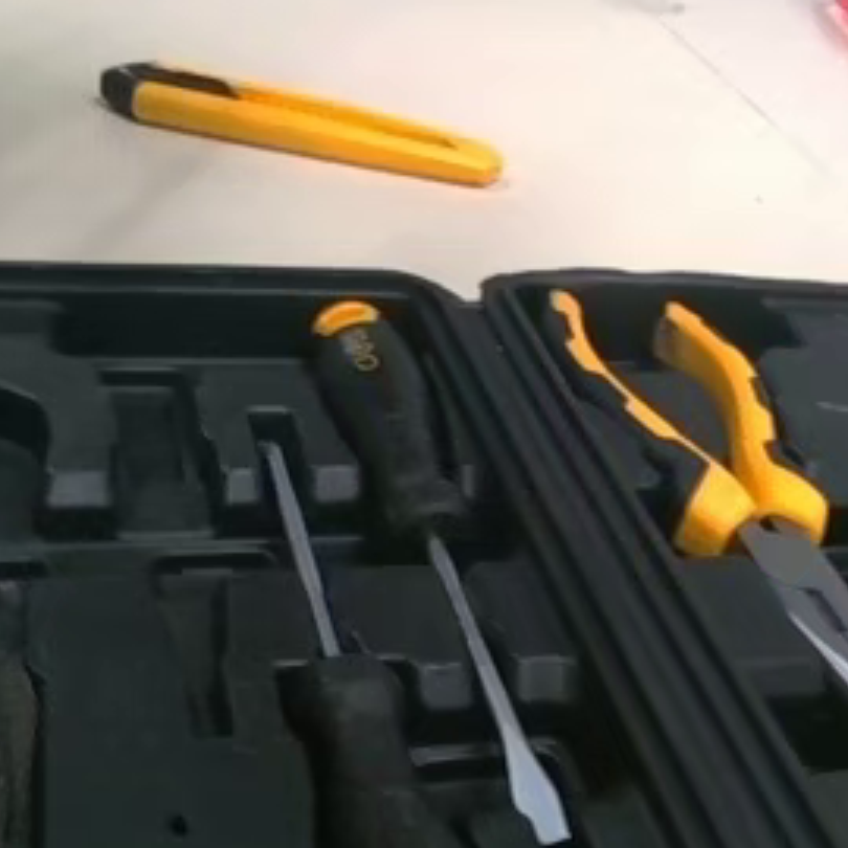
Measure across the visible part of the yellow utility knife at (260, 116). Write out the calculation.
Actual size ~ 14.5 cm
Edge pixels: (100, 84), (500, 164)
Size in the image = sqrt((500 - 100)**2 + (164 - 84)**2) = 408 px
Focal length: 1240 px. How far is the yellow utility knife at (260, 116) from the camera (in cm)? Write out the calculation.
Depth = focal length * actual size / size in the image = 1240 * 14.5 / 408 = 44.1 cm
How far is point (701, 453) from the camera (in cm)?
27.3
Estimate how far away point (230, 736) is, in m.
0.203
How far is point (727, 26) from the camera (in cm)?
65.9
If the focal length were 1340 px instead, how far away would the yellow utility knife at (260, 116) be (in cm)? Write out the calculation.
Depth = focal length * actual size / size in the image = 1340 * 14.5 / 408 = 47.6 cm
